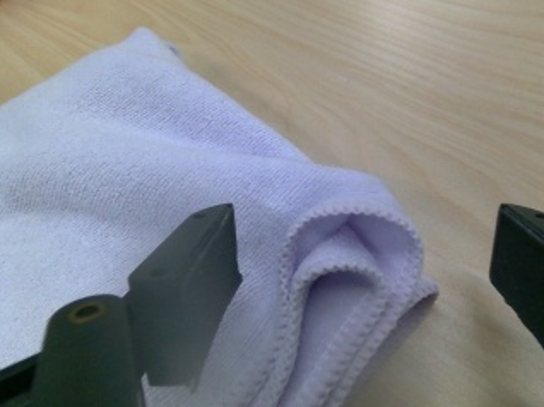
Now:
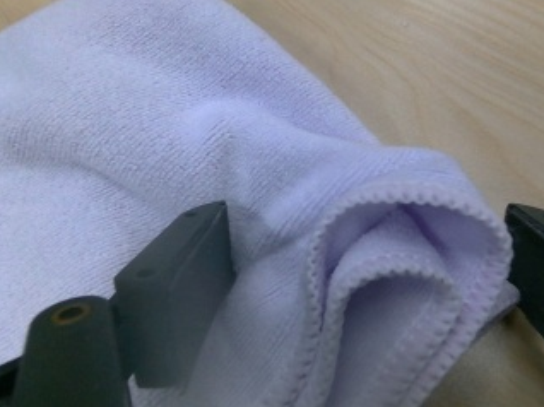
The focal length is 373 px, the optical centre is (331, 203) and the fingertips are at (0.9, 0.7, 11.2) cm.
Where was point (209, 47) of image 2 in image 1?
[180, 109]
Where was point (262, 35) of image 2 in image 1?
[223, 97]
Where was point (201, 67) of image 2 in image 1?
[172, 125]
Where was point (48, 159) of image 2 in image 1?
[42, 204]
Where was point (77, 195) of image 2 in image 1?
[71, 232]
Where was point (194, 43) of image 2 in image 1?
[166, 106]
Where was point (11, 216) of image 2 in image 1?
[13, 254]
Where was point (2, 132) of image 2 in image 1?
[5, 183]
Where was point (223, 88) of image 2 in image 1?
[192, 139]
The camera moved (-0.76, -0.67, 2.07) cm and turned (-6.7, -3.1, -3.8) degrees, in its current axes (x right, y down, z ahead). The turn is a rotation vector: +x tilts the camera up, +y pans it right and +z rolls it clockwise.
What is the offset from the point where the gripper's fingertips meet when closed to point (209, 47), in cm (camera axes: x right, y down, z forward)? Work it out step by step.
Match in image 1: (180, 109)
Lens distortion: small
Without the rotation = (180, 109) rotated by (6.7, 3.1, 3.8) degrees = (206, 54)
Shift in y = 54 - 47 = 7 px, too small to triangulate
Depth by eye ≈ 11.9 cm
Right of the camera = (x - centre x) * depth / focal length = (209 - 331) * 11.9 / 373 = -3.9 cm
Down from the camera = (y - centre y) * depth / focal length = (47 - 203) * 11.9 / 373 = -5.0 cm
Offset = (right, down, depth) - fingertips = (-3.9, -5.0, 11.9) - (0.9, 0.7, 11.2) = (-4.8, -5.7, 0.7) cm
If I closed now, would that point be between the fingertips? no
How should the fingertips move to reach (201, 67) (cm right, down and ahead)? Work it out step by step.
Match in image 1: (172, 125)
Lens distortion: small
Without the rotation = (172, 125) rotated by (6.7, 3.1, 3.8) degrees = (197, 70)
Shift in x = 197 - 201 = -4 px, too small to triangulate
Depth by eye ≈ 11.7 cm
Right of the camera = (x - centre x) * depth / focal length = (201 - 331) * 11.7 / 373 = -4.1 cm
Down from the camera = (y - centre y) * depth / focal length = (67 - 203) * 11.7 / 373 = -4.3 cm
Offset = (right, down, depth) - fingertips = (-4.1, -4.3, 11.7) - (0.9, 0.7, 11.2) = (-5.0, -5.0, 0.5) cm
If I closed now, would that point be between the fingertips? no
